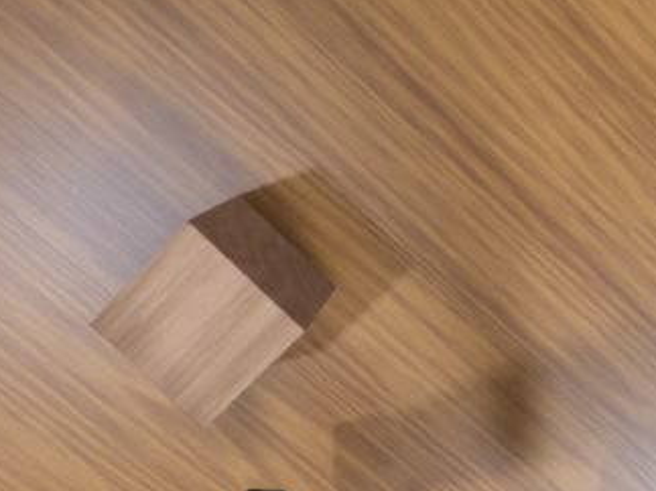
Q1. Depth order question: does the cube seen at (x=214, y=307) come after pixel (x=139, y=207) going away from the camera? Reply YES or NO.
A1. NO

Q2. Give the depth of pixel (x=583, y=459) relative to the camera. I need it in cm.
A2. 17.3 centimeters

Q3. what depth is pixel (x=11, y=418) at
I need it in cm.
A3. 20.3 centimeters

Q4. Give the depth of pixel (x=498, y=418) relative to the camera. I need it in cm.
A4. 17.5 centimeters

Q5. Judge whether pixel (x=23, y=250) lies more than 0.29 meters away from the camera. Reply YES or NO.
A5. NO

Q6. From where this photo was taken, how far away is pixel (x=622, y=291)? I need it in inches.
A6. 6.4 inches

